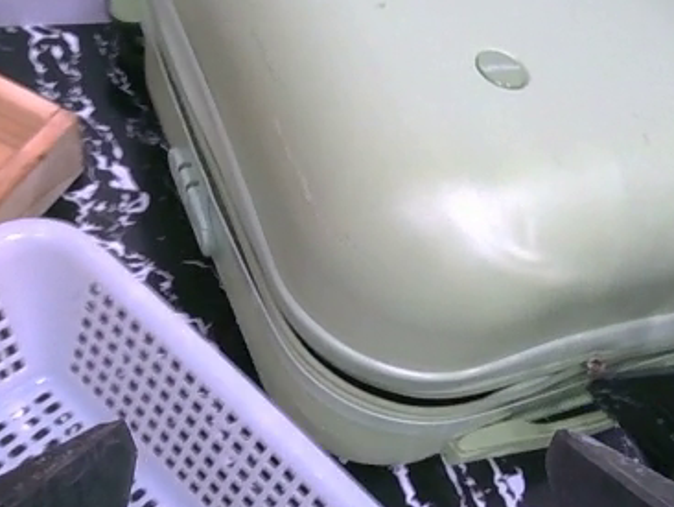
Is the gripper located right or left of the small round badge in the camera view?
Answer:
left
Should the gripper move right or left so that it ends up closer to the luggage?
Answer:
right
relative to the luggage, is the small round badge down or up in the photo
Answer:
up
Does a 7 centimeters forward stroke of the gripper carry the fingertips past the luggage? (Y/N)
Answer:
N
